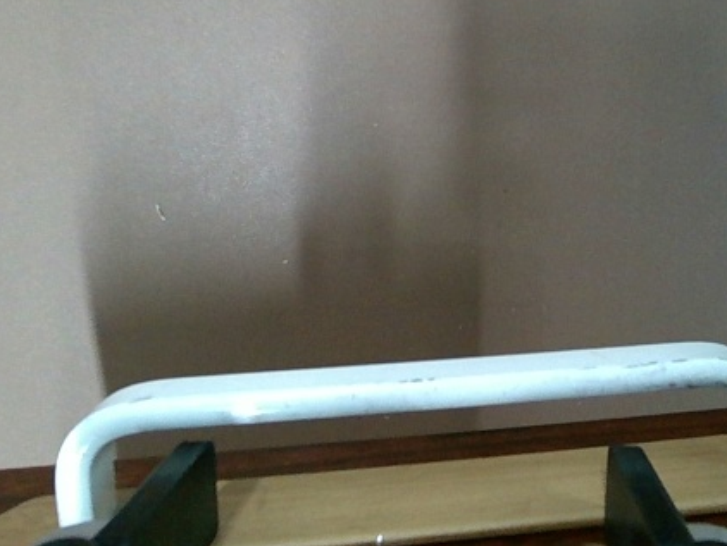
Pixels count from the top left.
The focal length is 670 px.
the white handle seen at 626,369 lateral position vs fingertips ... 5 centimetres right.
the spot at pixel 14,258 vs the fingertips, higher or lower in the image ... Higher.
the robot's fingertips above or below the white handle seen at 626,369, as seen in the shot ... Below.
